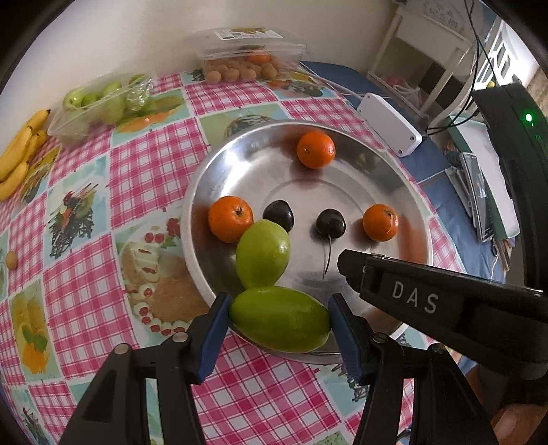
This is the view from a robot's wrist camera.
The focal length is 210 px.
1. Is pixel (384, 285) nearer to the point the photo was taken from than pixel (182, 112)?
Yes.
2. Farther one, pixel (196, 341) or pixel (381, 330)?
Pixel (381, 330).
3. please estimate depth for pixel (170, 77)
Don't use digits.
Twenty-seven centimetres.
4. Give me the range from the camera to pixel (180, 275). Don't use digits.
Sixteen centimetres.
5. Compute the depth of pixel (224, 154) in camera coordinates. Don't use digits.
Eighteen centimetres.
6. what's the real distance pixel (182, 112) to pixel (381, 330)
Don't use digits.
Thirty-four centimetres.
